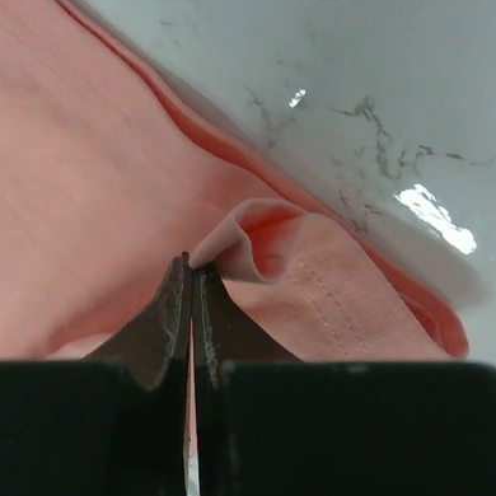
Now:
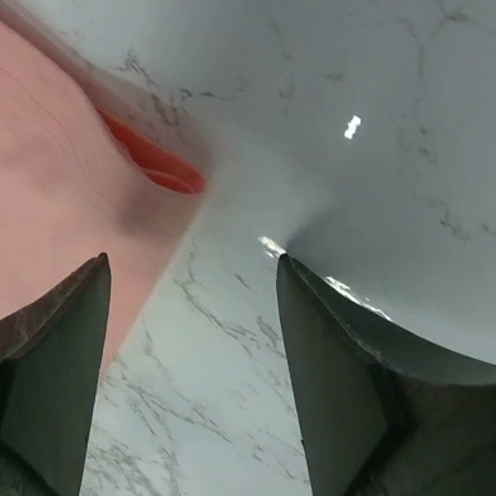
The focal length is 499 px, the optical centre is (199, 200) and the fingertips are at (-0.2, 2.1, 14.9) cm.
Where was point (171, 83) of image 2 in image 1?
[409, 138]
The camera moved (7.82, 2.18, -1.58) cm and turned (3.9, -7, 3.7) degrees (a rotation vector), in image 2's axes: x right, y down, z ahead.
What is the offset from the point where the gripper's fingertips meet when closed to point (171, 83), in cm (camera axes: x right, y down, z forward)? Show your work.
In image 1: (409, 138)
Lens distortion: small
With the camera's turn undone = (409, 138) rotated by (-3.9, 7, -3.7) degrees = (479, 153)
Shift in x = 479 - 171 = 308 px
Pixels from centre = 479 - 199 = 280 px
Depth = (focal length * move right - pixels from centre * move ahead) / shift = (499 * 7.82 - 280 * (-1.58)) / 308 = (3902.18 - (-442.4)) / 308 = 4344.58 / 308 = 14.1 cm
Right of the camera = (x - centre x) * depth / focal length = (171 - 199) * 14.1 / 499 = -0.8 cm
Down from the camera = (y - centre y) * depth / focal length = (83 - 200) * 14.1 / 499 = -3.3 cm
From the fingertips = (right, down, depth) - fingertips = (-0.8, -3.3, 14.1) - (-0.2, 2.1, 14.9) = (-0.6, -5.4, -0.8) cm
Between the fingers? no
